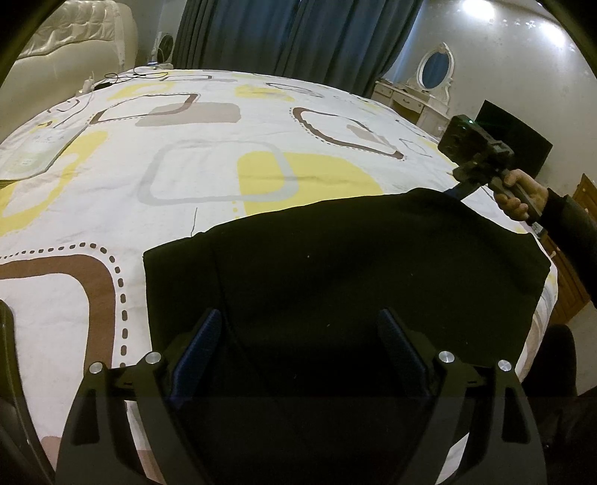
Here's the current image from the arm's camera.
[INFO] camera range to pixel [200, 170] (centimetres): 20.6
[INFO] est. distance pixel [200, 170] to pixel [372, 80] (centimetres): 339.3
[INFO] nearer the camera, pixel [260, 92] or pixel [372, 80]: pixel [260, 92]
